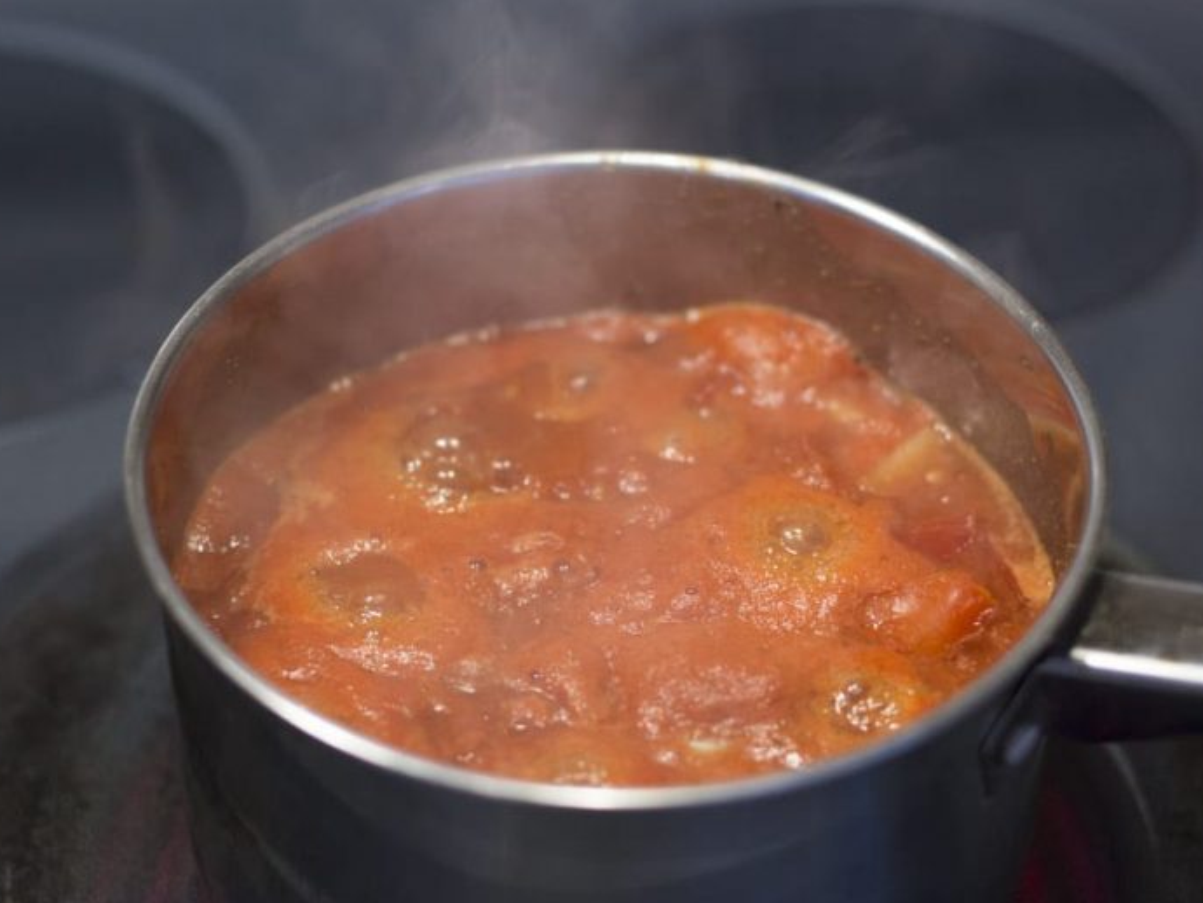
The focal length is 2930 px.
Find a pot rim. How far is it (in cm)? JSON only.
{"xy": [586, 794], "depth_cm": 45.0}
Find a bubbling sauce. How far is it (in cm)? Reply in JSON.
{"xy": [618, 548], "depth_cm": 55.7}
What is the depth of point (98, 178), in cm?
70.0
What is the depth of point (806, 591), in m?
0.544
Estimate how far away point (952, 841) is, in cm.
48.8
